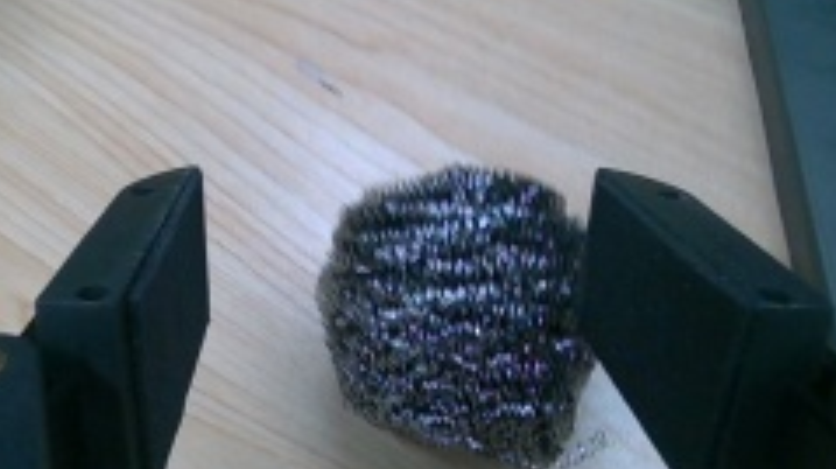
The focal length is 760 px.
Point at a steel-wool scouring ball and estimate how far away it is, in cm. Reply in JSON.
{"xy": [445, 295], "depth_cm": 13.5}
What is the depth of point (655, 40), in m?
0.234
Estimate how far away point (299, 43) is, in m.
0.248
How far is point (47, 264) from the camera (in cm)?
20.8
